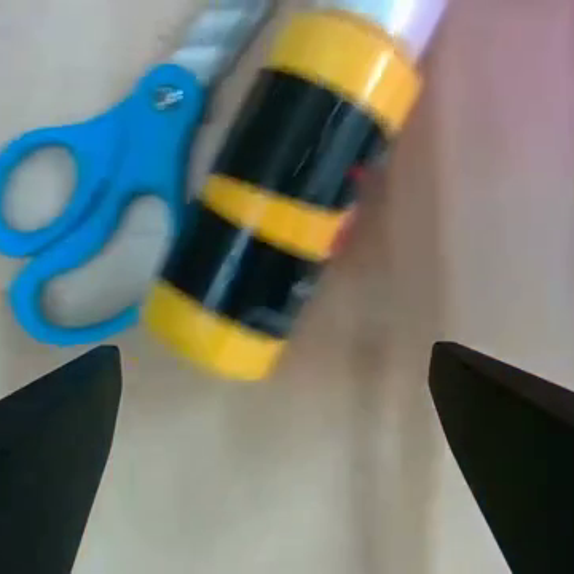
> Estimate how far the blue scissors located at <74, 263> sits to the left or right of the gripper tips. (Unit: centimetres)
Left by 5.5 centimetres.
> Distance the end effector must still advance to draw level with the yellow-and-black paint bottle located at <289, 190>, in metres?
0.010 metres.
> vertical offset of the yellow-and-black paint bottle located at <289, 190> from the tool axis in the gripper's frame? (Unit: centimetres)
Up by 3.6 centimetres.
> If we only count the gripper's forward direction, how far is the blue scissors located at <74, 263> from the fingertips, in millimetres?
37 millimetres.
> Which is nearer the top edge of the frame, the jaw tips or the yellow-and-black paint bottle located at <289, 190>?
The yellow-and-black paint bottle located at <289, 190>.
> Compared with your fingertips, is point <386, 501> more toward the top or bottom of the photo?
Bottom.
